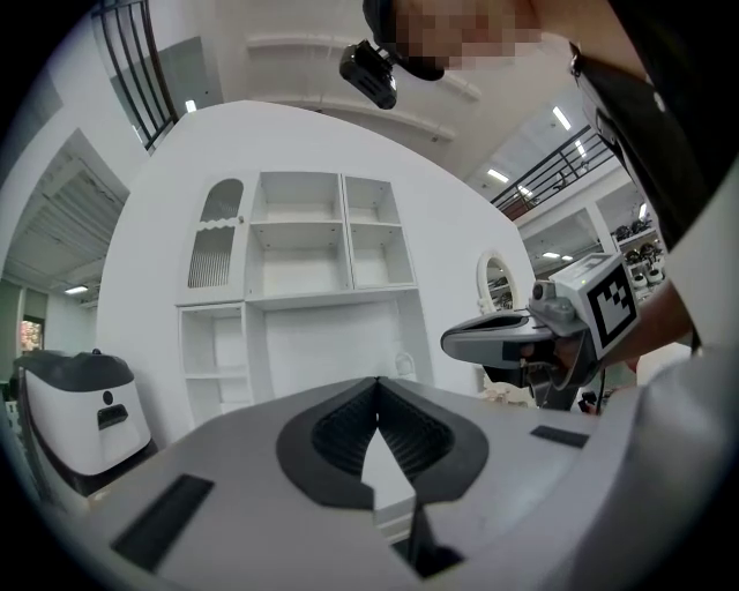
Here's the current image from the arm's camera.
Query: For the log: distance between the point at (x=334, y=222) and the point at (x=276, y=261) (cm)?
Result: It's about 38.3 centimeters.
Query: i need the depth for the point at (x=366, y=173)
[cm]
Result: Maybe 121.6 centimeters.
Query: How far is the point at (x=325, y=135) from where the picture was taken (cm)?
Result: Around 122.0 centimeters.
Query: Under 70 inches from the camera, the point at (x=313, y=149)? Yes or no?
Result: yes
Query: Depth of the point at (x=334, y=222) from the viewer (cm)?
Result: Approximately 71.9 centimeters.
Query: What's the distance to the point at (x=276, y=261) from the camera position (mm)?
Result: About 836 millimeters.
